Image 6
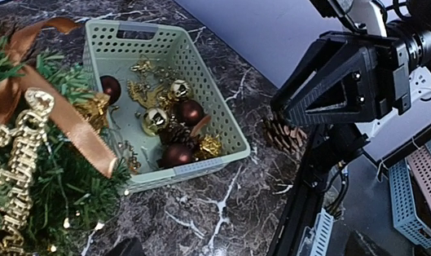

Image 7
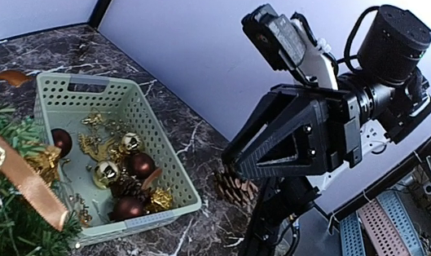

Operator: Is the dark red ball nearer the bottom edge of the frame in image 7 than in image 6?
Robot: Yes.
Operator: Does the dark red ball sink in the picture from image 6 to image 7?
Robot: Yes.
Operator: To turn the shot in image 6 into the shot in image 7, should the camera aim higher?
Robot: Yes.
